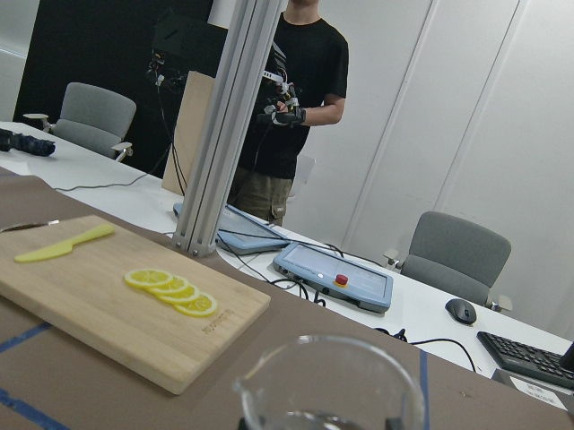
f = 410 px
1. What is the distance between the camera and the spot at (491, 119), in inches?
89.3 in
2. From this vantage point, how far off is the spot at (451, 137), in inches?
92.0 in
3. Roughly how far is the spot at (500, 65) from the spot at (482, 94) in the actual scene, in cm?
16.8 cm
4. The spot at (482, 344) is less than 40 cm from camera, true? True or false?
false
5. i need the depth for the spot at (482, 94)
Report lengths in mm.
2255 mm
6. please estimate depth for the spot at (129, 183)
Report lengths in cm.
133.6 cm
